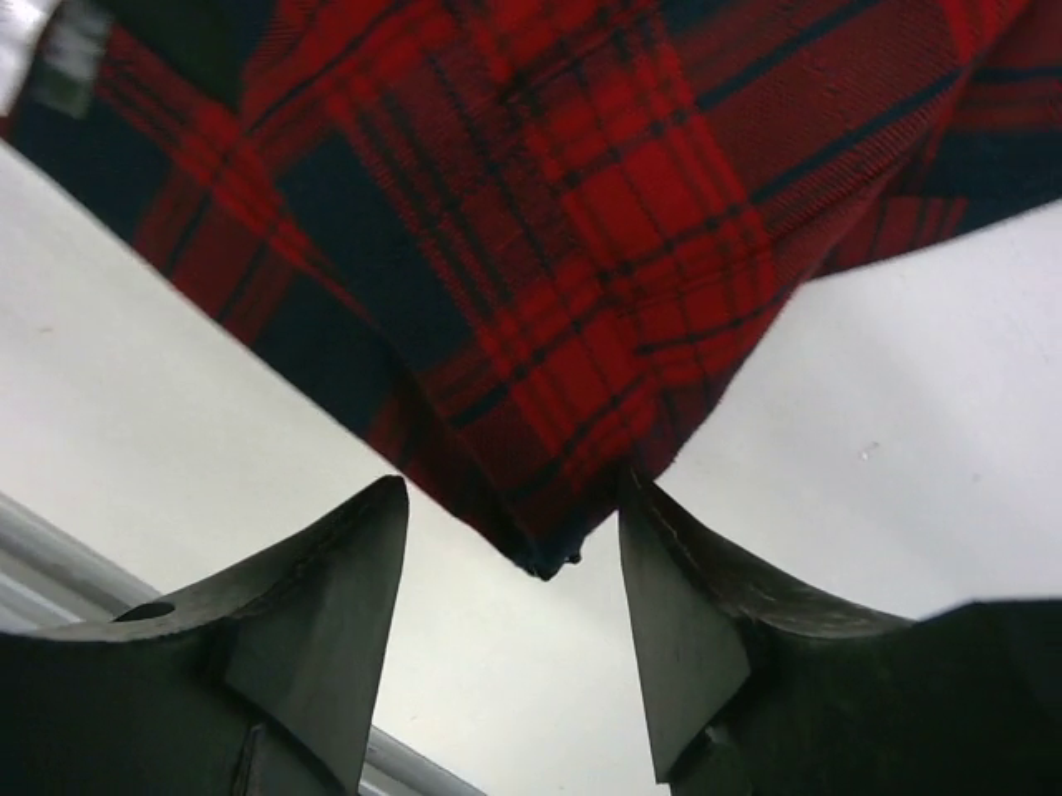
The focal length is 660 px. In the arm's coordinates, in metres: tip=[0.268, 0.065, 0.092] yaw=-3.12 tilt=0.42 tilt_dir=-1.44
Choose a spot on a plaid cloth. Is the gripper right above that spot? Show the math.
Plaid cloth: at (750, 148)
Spot straight below the gripper: (528, 375)
Offset right in the image ≈ 0.051 m
Offset up in the image ≈ 0.070 m
Image right, in the arm's axes = (cos(yaw), sin(yaw)) = (cos(-3.12), sin(-3.12)) = (-1.000, -0.022)
Image up, in the arm's axes = (-sin(yaw), cos(yaw)) = (0.022, -1.000)
Move = offset right × image right + offset up × image up = 0.051 × (-1.000, -0.022) + 0.070 × (0.022, -1.000) = (-0.049, -0.071) m
New position = tip + move = (0.268, 0.065) + (-0.049, -0.071) = (0.219, -0.006) m
Distance to move = √((-0.049)² + (-0.071)²) = 0.086 m
Lined up (within 0.02 m)? 0.086 ≥ 0.02, so no
